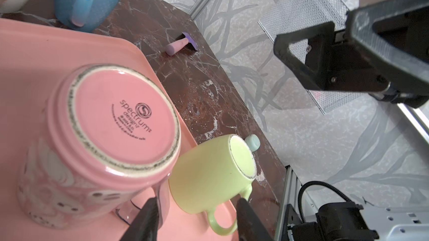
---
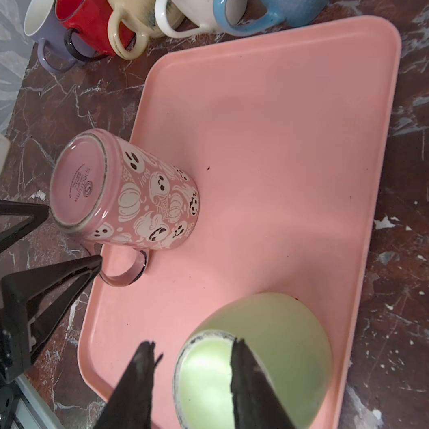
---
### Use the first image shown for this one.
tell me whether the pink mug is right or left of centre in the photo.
left

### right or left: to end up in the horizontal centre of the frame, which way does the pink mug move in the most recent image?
right

